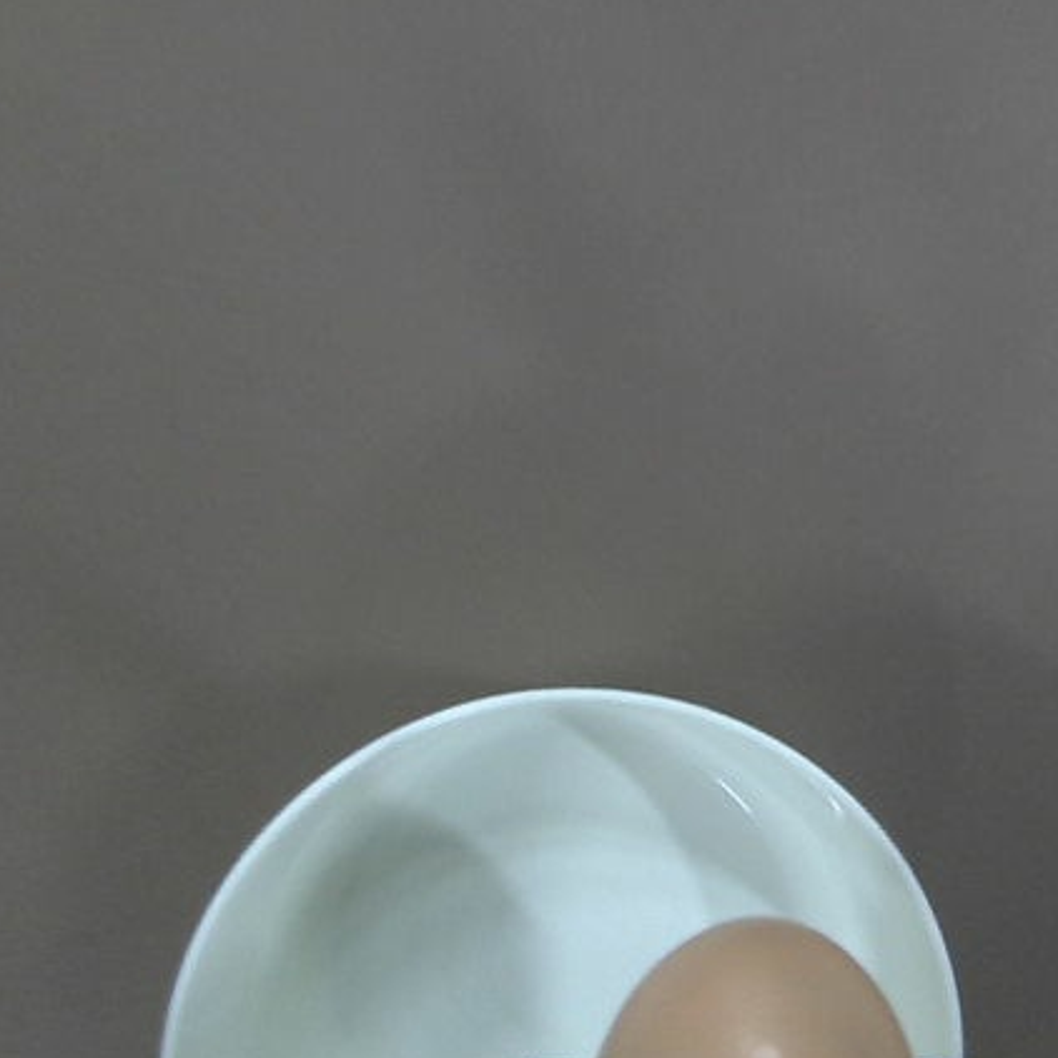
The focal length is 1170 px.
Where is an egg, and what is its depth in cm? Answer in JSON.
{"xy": [760, 1011], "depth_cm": 15.0}
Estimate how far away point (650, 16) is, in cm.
19.2
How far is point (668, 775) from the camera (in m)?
0.190
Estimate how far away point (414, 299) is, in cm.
19.2
